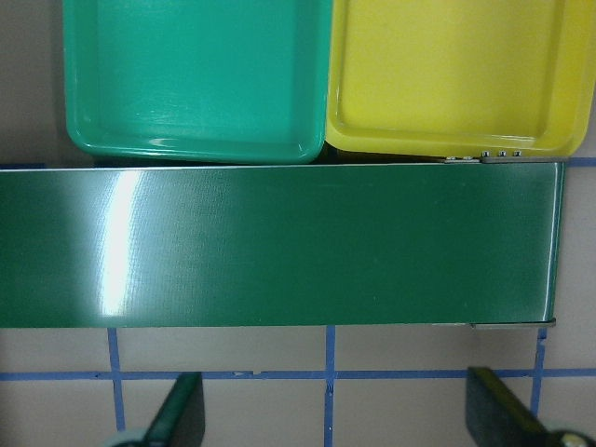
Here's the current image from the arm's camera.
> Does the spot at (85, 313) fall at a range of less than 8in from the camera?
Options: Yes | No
No
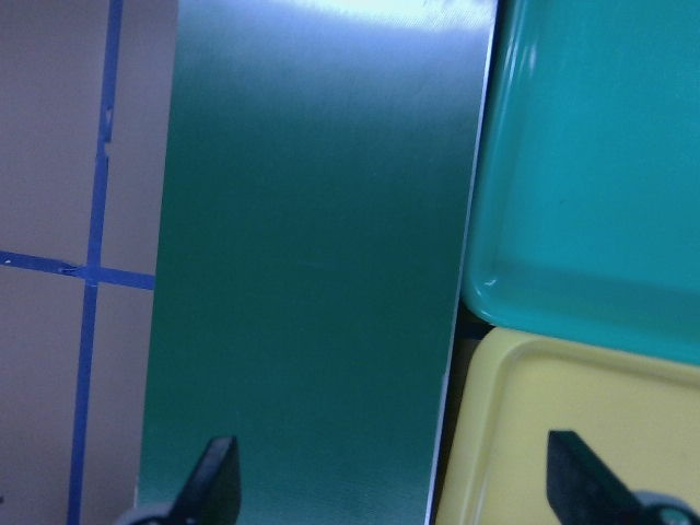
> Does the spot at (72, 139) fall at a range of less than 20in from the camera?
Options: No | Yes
Yes
